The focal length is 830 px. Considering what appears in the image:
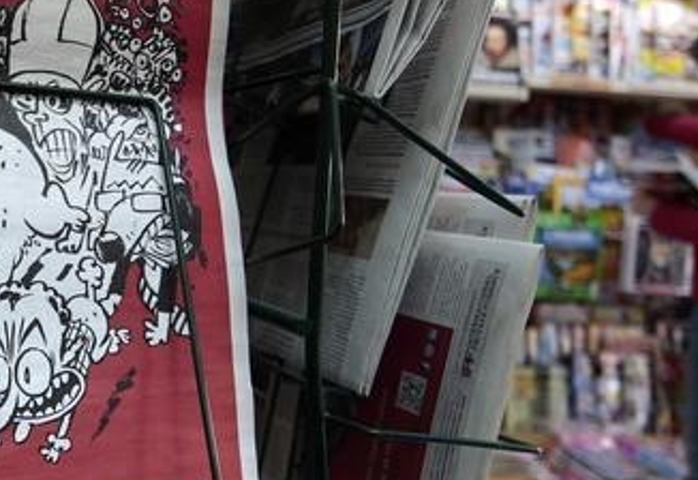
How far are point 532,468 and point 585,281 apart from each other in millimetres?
527

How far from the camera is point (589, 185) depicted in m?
2.42

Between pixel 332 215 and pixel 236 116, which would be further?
pixel 236 116

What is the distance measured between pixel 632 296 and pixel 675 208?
70 cm

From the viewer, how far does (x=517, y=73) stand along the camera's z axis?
2218 mm

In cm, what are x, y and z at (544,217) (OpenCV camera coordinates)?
(51, -5, 236)

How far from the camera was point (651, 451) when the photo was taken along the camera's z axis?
239 cm

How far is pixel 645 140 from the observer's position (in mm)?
2536

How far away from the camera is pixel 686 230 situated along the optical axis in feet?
6.24

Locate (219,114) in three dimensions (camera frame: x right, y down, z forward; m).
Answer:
(-0.07, -0.07, 0.44)

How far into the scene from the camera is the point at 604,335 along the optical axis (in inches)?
99.8

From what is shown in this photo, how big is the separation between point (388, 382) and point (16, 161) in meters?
0.27

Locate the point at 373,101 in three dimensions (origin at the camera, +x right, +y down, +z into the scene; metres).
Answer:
(0.01, -0.07, 0.42)

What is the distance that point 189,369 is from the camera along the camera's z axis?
394 mm

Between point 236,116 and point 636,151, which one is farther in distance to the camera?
point 636,151

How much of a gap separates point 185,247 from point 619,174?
225 cm

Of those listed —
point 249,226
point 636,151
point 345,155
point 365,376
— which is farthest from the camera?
point 636,151

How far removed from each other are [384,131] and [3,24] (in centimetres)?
23

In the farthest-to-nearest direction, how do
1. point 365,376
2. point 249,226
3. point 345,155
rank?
1. point 249,226
2. point 345,155
3. point 365,376

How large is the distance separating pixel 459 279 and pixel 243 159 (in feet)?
0.81

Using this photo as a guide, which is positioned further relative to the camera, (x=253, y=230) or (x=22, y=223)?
(x=253, y=230)

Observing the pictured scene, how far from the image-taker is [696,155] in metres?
2.59

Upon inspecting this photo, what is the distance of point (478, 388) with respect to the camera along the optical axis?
1.51 ft
